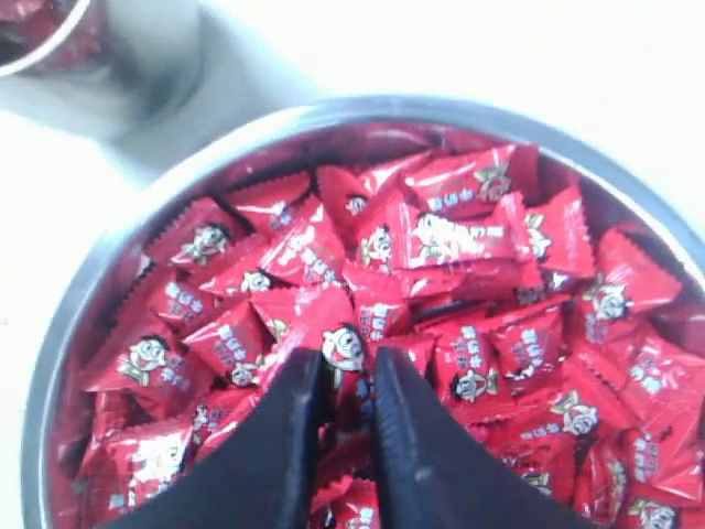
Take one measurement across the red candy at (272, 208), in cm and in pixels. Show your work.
Physical span ≈ 1.7 cm
Edge pixels: (265, 182), (278, 229)
Apparent span = √((278 − 265)² + (229 − 182)²) = 49 px
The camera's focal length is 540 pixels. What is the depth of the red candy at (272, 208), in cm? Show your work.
Distance = focal length × physical span / apparent span = 540 × 1.7 / 49 = 18.7 cm
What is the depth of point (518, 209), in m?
0.171
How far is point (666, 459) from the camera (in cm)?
17.5
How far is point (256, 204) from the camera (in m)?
0.186
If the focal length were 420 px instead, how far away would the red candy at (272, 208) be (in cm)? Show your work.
Distance = focal length × physical span / apparent span = 420 × 1.7 / 49 = 14.6 cm
